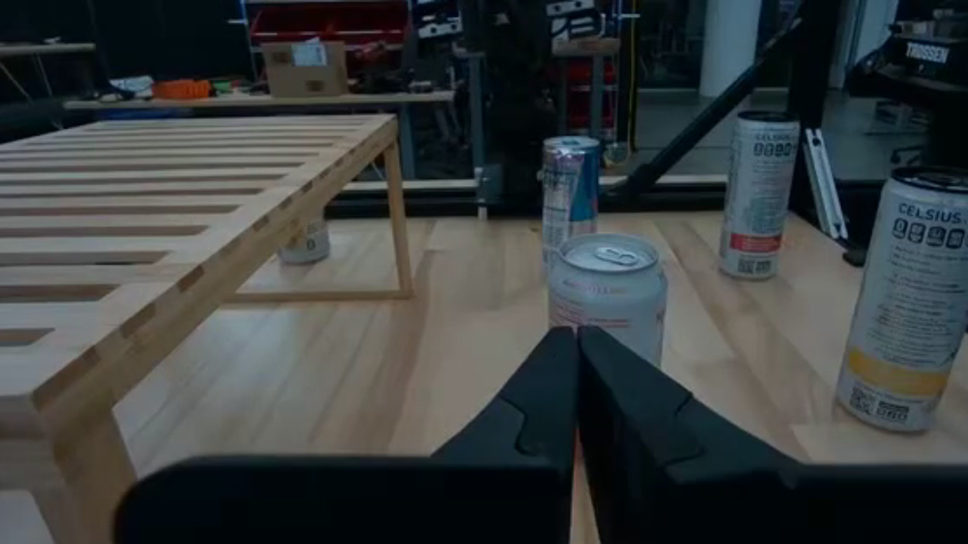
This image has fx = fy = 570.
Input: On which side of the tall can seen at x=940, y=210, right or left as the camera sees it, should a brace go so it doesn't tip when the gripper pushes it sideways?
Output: right
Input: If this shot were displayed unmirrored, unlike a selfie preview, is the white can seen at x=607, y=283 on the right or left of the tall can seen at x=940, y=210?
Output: left
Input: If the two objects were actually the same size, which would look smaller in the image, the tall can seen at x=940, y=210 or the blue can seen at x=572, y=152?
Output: the blue can
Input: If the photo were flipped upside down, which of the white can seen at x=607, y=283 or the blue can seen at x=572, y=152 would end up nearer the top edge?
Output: the white can
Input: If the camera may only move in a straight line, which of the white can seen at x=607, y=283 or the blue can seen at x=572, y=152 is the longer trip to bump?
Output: the blue can
